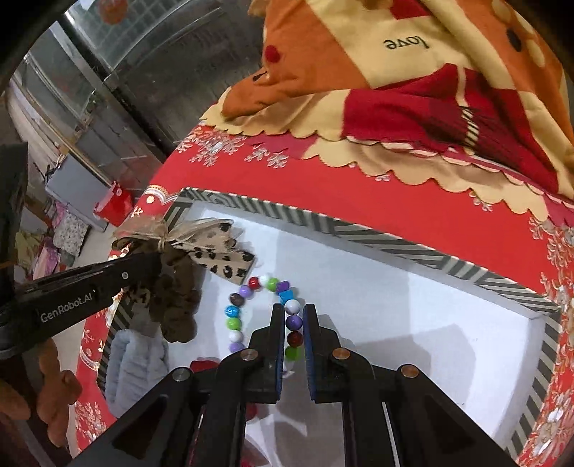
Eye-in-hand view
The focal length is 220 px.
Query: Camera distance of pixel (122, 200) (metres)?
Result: 1.733
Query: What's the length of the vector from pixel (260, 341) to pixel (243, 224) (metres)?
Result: 0.120
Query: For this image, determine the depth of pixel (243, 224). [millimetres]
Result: 188
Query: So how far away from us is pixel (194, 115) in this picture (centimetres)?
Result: 64.0
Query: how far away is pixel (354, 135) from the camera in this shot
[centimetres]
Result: 19.3
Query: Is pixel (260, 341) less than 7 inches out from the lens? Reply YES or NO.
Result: YES.
